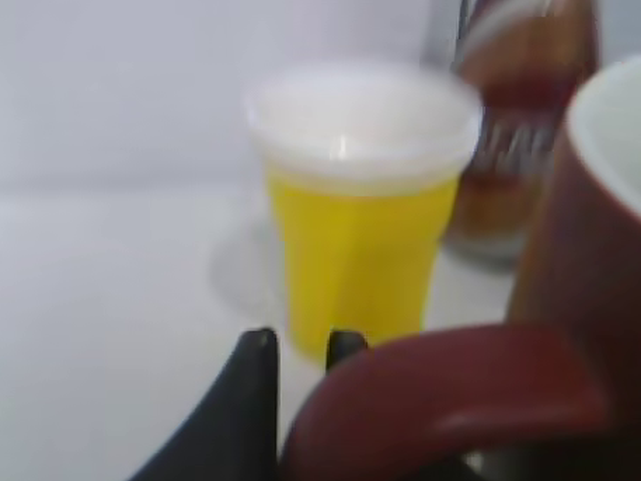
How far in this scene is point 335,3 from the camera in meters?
0.301

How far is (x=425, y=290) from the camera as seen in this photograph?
230 mm

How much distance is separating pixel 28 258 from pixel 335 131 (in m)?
0.146

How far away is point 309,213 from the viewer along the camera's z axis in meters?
0.193

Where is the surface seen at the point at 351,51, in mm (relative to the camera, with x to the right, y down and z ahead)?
(14, -87, 315)

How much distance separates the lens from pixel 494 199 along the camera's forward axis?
26.5 centimetres

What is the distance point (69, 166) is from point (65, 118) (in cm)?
2.6

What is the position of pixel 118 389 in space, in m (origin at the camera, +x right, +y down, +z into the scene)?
(-0.067, 0.049, 0.228)

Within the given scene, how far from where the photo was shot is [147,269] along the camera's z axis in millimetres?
282

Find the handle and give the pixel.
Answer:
(438, 403)

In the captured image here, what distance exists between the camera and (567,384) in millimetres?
70

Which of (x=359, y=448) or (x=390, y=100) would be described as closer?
(x=359, y=448)

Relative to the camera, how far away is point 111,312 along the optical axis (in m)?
0.260

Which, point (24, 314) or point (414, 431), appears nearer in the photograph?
point (414, 431)

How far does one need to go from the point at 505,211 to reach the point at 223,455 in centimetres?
20.5

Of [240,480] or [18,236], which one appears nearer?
[240,480]

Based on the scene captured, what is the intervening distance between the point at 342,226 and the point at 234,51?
148mm

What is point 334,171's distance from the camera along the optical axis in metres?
0.180
